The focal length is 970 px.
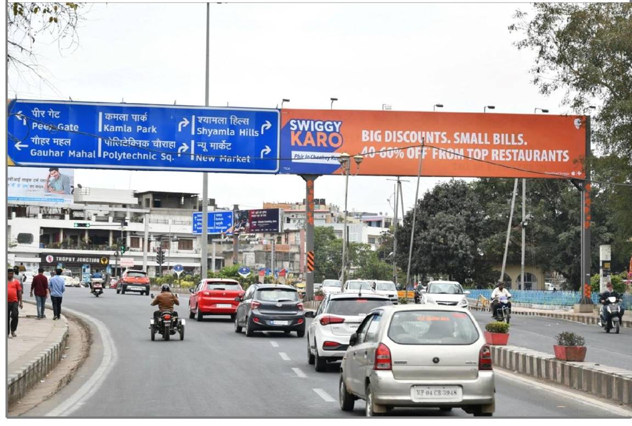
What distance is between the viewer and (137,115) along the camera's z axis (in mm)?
39625

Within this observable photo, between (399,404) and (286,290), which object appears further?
(286,290)

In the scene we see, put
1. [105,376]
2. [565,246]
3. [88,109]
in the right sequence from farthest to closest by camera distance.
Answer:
[565,246]
[88,109]
[105,376]

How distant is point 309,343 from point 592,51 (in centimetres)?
2314

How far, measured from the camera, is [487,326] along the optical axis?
22.0 meters

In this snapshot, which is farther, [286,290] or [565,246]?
[565,246]

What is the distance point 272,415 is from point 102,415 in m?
2.10

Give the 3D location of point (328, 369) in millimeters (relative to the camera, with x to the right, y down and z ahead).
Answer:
(251, 3054, 18891)

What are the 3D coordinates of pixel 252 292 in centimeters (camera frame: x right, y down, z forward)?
(-184, 230, 2806)

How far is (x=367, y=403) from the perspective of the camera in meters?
11.4

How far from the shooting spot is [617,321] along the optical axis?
3197 centimetres

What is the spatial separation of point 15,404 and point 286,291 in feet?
48.7

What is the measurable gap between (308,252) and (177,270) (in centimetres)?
3212

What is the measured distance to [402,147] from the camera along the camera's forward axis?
42.6 m

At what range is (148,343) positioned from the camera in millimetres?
24766

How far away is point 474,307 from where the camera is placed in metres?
55.8

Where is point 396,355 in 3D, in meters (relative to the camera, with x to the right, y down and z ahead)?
(0.91, 1.61, 10.93)

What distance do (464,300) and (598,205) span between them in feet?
130

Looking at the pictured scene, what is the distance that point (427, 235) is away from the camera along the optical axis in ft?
255

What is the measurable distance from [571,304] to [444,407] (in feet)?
148

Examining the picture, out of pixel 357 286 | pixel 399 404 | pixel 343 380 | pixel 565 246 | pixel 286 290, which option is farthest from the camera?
pixel 565 246

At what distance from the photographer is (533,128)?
4341 cm

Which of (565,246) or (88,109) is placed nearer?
(88,109)
